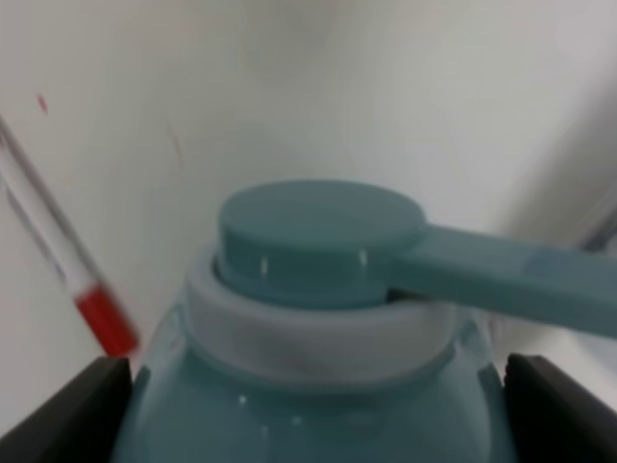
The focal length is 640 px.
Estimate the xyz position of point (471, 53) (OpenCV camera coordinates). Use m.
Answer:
(0.074, -0.081, 0.297)

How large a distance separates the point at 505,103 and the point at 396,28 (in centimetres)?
6.1

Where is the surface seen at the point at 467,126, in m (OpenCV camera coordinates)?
(0.075, -0.049, 0.306)

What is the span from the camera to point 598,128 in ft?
0.972

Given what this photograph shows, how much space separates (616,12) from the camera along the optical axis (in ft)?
0.927

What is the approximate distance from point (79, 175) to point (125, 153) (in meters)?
0.030

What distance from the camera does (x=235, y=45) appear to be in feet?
1.013

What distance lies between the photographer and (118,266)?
348 millimetres

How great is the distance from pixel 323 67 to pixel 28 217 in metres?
0.179

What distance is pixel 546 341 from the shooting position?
314 mm

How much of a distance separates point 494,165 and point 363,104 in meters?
0.069

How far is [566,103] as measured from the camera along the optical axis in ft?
0.968

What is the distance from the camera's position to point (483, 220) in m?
0.314

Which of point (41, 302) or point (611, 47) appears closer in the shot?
point (611, 47)

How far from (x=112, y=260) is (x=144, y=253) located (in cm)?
1.9

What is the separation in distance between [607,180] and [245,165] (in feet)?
0.559

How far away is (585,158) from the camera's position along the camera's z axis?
0.988ft

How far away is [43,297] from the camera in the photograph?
35.9 centimetres

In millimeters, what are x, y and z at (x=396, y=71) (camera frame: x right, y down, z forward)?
(41, -75, 304)
